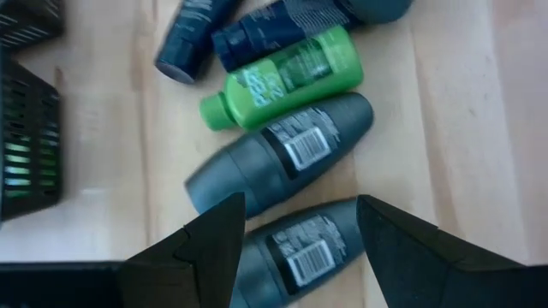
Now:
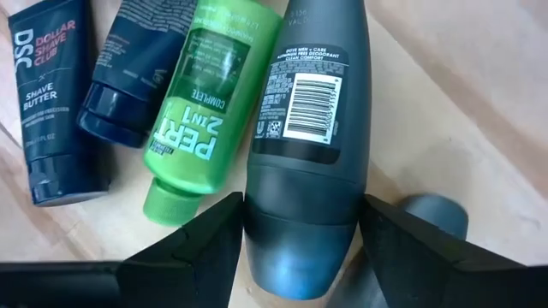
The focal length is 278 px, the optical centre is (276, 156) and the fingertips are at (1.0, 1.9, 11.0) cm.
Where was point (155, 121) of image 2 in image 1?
[250, 63]
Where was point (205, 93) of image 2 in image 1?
[287, 74]
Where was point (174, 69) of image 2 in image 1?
[283, 48]
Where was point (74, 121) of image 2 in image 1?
[210, 31]
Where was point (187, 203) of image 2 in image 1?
[226, 120]
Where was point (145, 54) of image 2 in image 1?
[278, 30]
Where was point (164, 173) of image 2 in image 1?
[230, 94]
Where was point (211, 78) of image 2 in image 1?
[298, 70]
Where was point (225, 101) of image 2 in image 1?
[294, 88]
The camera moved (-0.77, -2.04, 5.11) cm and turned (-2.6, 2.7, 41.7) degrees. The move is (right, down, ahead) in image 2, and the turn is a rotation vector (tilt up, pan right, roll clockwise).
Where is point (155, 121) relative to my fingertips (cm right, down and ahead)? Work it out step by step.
Match in image 1: (250, 63)
Lens distortion: small
With the camera's turn undone = (250, 63) rotated by (2.6, -2.7, -41.7) degrees = (176, 96)
Parallax in y = 96 − 121 = -25 px
Pixels from centre = 96 − 156 = -60 px
Depth = (focal length × move down − pixels from centre × move ahead) / parallax = (278 × (-2.04) − (-60) × 5.11) / (-25) = (-567.12 − (-306.6)) / (-25) = -260.52 / (-25) = 10.4 cm
Right of the camera = (x − centre x) × depth / focal length = (155 − 276) × 10.4 / 278 = -4.5 cm
Down from the camera = (y − centre y) × depth / focal length = (121 − 156) × 10.4 / 278 = -1.3 cm
Offset = (right, down, depth) − fingertips = (-4.5, -1.3, 10.4) − (1.0, 1.9, 11.0) = (-5.5, -3.2, -0.6) cm
If I closed now, would that point be between the fingertips? no
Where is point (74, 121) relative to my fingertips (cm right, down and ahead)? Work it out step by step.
Match in image 1: (210, 31)
Lens distortion: small
With the camera's turn undone = (210, 31) rotated by (2.6, -2.7, -41.7) degrees = (122, 98)
Parallax in x = 122 − 74 = 48 px
Pixels from centre = 122 − 276 = -154 px
Depth = (focal length × move right − pixels from centre × move ahead) / parallax = (278 × (-0.77) − (-154) × 5.11) / 48 = (-214.06 − (-786.94)) / 48 = 572.88 / 48 = 11.9 cm
Right of the camera = (x − centre x) × depth / focal length = (74 − 276) × 11.9 / 278 = -8.6 cm
Down from the camera = (y − centre y) × depth / focal length = (121 − 156) × 11.9 / 278 = -1.5 cm
Offset = (right, down, depth) − fingertips = (-8.6, -1.5, 11.9) − (1.0, 1.9, 11.0) = (-9.6, -3.4, 0.9) cm
If I closed now, would that point be between the fingertips? no
